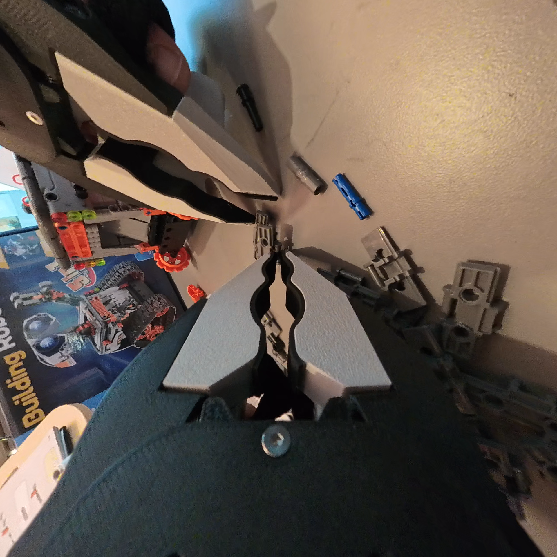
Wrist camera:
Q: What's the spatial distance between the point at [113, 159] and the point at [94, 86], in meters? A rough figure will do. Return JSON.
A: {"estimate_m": 0.04}
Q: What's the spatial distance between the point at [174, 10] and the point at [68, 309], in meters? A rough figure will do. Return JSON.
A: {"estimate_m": 0.35}
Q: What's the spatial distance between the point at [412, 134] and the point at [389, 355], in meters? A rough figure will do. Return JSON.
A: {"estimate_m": 0.08}
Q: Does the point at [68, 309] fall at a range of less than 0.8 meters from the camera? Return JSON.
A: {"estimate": true}
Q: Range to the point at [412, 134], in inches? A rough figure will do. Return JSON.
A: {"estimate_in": 3}
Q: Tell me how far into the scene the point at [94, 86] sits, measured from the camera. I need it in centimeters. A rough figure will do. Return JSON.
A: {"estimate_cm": 9}
